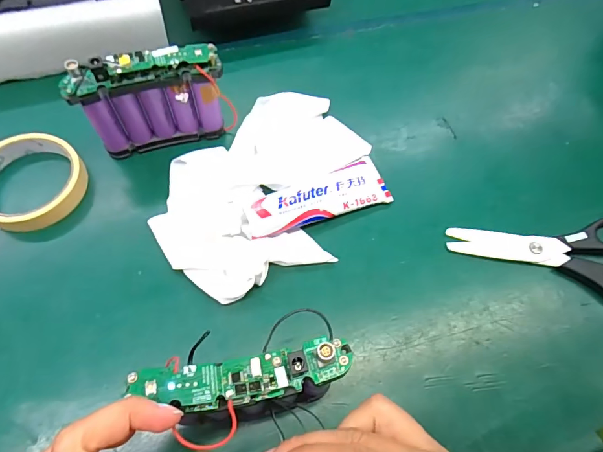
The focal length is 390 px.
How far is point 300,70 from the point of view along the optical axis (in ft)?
1.456

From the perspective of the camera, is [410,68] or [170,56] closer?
[170,56]

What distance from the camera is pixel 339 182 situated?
1.117 feet

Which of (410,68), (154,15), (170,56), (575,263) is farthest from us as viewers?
(410,68)

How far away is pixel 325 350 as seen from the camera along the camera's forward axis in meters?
0.203

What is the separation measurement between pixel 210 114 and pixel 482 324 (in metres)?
0.294

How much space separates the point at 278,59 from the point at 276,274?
0.841 ft

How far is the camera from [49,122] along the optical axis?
38.3 centimetres

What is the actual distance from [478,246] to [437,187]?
66mm

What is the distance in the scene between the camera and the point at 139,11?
0.379m

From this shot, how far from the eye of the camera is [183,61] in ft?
0.988

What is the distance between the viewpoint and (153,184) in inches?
14.01

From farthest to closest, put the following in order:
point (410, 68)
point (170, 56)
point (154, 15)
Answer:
point (410, 68)
point (154, 15)
point (170, 56)

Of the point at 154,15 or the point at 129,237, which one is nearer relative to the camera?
the point at 129,237

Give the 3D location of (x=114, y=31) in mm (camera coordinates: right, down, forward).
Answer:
(-181, -188, 378)

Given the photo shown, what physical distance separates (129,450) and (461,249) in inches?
11.61

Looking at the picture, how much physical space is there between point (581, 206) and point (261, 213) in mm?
297

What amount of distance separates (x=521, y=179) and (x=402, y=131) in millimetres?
121

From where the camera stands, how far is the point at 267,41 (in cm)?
44.1

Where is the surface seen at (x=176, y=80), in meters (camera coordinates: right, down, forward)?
(-0.099, -0.116, 0.312)

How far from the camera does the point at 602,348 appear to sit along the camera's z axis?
0.310m

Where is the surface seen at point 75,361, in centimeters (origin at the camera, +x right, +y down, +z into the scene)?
(-16.4, 9.8, 28.3)

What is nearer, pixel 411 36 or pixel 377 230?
pixel 377 230
